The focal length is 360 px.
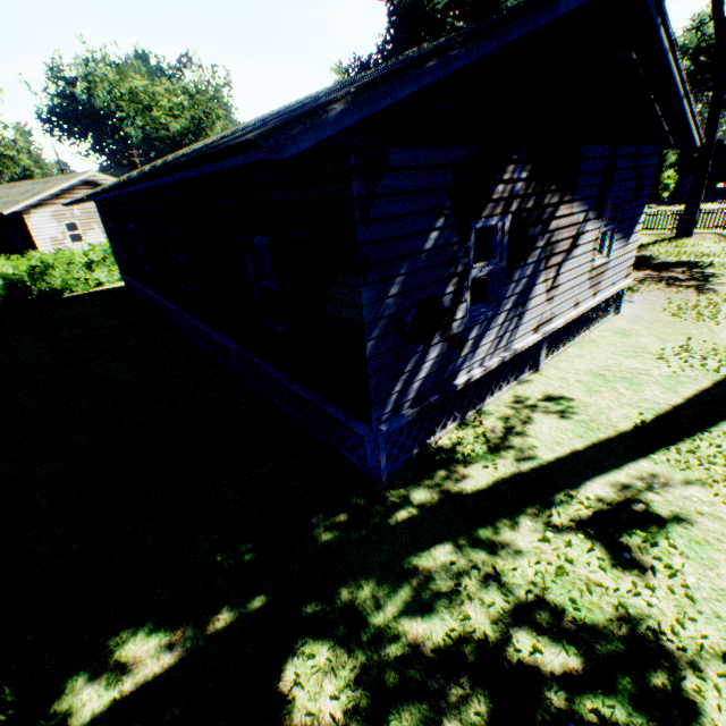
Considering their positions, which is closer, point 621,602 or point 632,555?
point 621,602

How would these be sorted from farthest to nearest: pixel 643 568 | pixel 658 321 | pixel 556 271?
1. pixel 658 321
2. pixel 556 271
3. pixel 643 568

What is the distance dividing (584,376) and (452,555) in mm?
5597

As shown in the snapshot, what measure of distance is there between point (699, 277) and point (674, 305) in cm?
422

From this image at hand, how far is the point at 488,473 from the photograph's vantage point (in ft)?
18.4

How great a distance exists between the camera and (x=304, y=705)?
3262 millimetres

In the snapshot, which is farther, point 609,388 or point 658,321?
point 658,321

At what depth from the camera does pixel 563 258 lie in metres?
7.45

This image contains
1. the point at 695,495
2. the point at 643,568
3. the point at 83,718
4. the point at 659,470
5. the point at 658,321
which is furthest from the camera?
the point at 658,321

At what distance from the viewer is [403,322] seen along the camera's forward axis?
4.84 meters

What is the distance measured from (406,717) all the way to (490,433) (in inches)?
167

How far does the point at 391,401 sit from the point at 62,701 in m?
4.54

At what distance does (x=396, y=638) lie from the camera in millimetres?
3684

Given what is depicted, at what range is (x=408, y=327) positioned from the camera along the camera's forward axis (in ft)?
16.2

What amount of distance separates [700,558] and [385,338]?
444 centimetres

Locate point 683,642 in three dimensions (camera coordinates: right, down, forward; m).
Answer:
(3.05, 2.66, 3.46)

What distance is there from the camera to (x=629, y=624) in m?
3.63

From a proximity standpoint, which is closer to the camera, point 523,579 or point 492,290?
point 523,579

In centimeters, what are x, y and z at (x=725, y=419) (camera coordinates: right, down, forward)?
(631, 98, 632)

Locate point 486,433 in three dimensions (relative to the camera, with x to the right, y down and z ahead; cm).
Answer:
(217, 125, 641)

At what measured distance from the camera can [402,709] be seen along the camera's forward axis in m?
3.18

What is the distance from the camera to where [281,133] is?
2541 millimetres

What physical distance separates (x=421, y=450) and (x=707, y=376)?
6500mm
